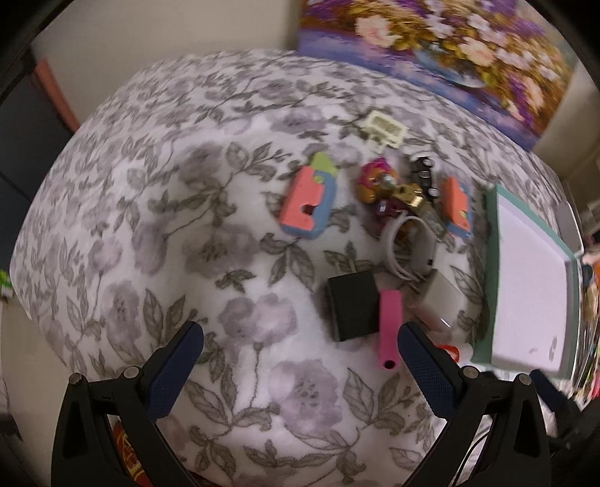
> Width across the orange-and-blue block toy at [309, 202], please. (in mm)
42 millimeters
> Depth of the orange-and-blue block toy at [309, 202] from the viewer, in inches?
8.0 inches
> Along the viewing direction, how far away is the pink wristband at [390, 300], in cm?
15.7 centimeters
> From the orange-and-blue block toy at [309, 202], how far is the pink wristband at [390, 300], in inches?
4.3 inches
